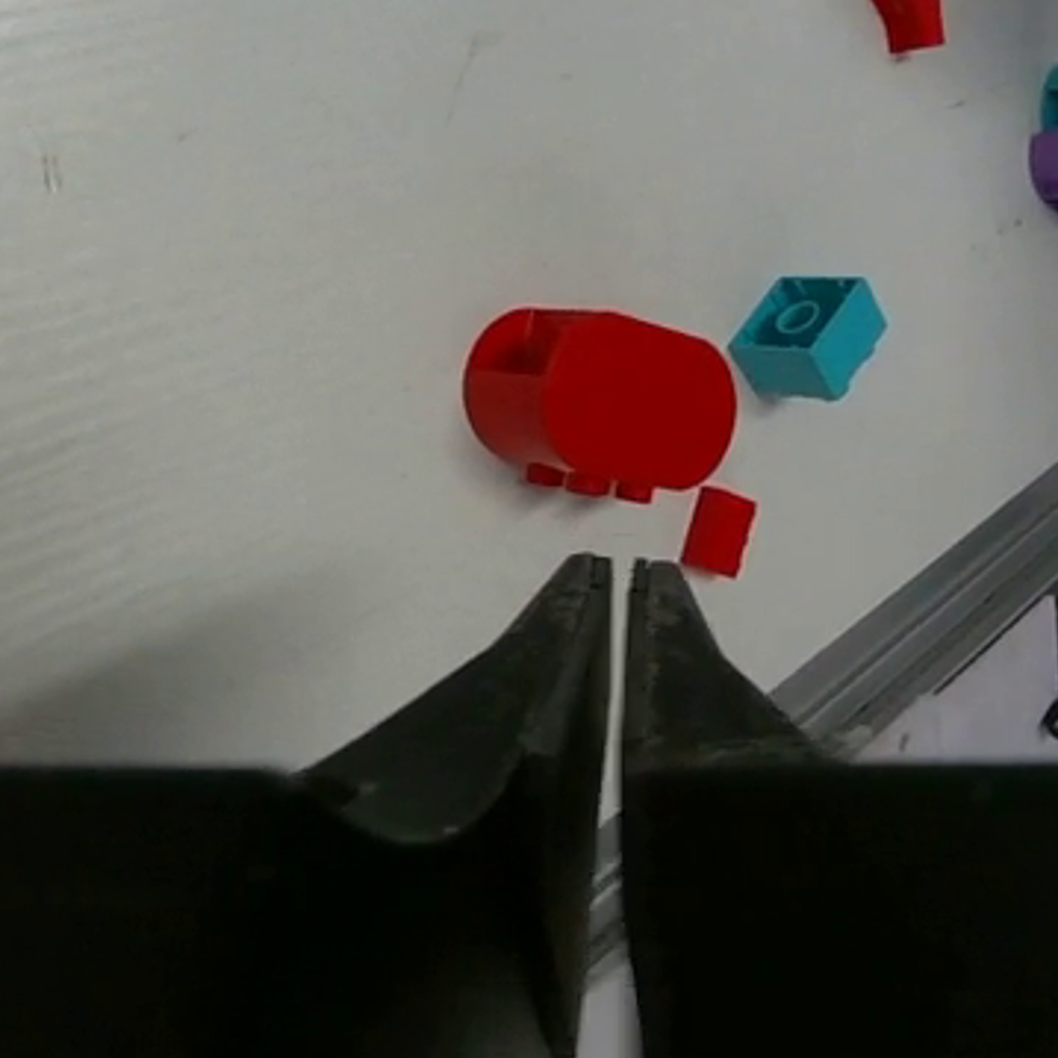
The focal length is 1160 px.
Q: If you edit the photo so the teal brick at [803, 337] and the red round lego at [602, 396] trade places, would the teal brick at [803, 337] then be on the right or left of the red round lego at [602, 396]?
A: left
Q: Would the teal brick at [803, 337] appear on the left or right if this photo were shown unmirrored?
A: right
